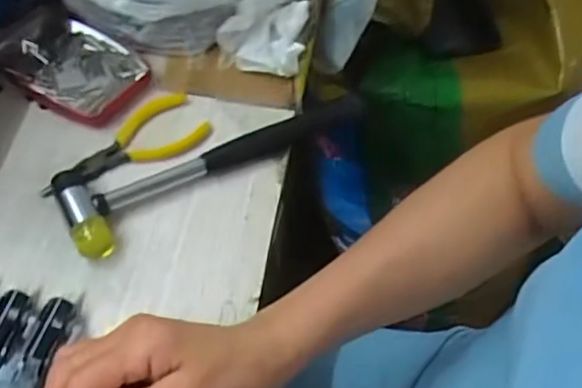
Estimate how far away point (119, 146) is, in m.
0.444
